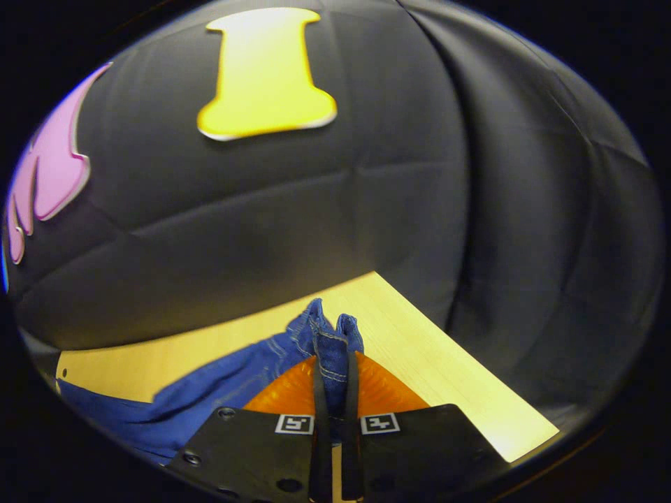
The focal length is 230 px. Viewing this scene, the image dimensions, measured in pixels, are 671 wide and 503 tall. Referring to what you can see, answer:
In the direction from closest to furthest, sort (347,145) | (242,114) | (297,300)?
(242,114) < (347,145) < (297,300)

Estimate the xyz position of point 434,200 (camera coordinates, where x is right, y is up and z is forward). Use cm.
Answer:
(20.6, 12.1, 42.4)

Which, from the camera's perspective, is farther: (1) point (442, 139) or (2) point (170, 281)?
(1) point (442, 139)

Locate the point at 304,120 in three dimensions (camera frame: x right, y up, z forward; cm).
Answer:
(-4.0, 19.8, 24.7)

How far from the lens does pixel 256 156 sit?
248 millimetres

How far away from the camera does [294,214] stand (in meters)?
0.314

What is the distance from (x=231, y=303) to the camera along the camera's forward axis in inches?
13.40

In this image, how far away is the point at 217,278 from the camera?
1.003 ft

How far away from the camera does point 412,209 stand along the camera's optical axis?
41.3cm

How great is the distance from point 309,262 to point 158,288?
0.851 ft

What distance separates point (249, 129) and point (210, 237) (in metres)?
0.170

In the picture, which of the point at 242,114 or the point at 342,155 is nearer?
the point at 242,114

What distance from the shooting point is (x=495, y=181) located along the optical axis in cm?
31.8

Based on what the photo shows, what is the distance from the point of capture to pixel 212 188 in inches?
9.48

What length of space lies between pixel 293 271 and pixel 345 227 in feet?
0.392

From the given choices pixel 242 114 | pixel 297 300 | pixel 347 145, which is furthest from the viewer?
pixel 297 300

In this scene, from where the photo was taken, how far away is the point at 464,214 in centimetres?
45.5

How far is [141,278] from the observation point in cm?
23.8

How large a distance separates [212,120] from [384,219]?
0.330m

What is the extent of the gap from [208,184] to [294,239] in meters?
0.157

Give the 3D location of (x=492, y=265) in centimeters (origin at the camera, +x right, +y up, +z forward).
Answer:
(34.3, -3.1, 40.1)

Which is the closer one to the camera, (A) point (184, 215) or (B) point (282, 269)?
(A) point (184, 215)

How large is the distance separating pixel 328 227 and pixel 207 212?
0.184 meters
